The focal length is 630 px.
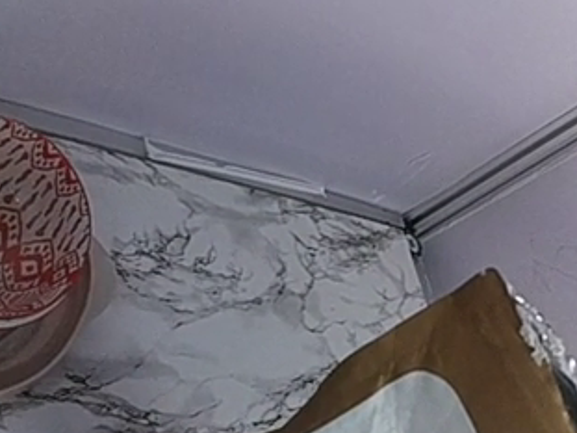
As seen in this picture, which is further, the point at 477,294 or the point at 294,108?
the point at 294,108

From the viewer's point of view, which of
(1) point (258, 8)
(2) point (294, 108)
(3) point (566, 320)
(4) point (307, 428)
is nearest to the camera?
(4) point (307, 428)

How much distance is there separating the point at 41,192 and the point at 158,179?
166 millimetres

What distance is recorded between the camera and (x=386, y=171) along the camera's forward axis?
0.704 m

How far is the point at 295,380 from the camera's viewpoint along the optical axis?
1.677 ft

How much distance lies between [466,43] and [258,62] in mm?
187

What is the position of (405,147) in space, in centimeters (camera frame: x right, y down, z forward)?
(12.6, -7.5, 67.0)

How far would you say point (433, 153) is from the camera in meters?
0.690

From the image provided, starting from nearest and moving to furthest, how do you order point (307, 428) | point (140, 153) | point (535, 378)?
1. point (535, 378)
2. point (307, 428)
3. point (140, 153)

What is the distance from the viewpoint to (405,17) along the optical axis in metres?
0.497

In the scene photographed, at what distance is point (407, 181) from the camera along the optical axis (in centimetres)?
73.5

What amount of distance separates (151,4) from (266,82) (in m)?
0.135

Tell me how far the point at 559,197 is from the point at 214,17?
1.493ft

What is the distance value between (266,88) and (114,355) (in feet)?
0.855

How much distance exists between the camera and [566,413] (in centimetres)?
12.4

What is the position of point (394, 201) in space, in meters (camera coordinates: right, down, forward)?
(0.130, -0.019, 0.766)

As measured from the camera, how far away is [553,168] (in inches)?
27.45

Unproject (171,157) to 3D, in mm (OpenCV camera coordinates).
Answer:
(-105, -53, 557)

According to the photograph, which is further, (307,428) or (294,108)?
(294,108)

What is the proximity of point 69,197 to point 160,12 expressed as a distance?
0.162m

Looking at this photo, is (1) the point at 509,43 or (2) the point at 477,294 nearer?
(2) the point at 477,294

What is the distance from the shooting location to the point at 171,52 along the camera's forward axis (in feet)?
1.576

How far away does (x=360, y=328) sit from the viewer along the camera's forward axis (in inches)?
23.75
